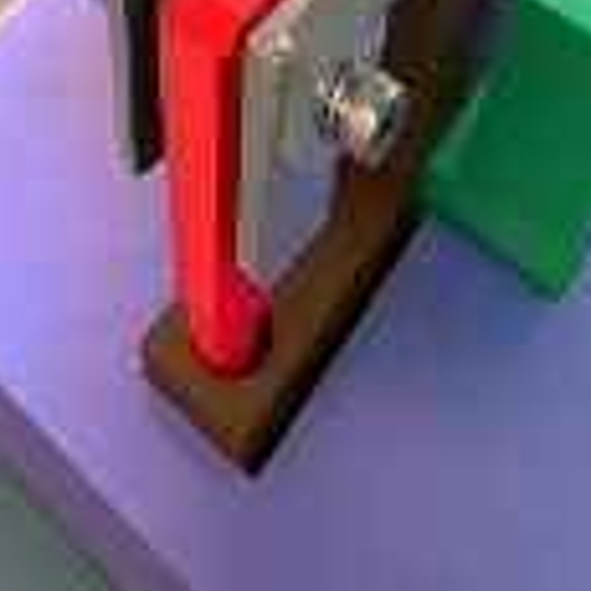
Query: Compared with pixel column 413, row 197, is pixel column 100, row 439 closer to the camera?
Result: Yep
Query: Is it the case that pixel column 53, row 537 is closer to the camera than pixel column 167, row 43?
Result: Nope
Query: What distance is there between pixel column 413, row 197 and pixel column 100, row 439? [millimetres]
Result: 90
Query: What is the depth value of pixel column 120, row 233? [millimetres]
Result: 204
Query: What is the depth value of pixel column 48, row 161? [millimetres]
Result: 213
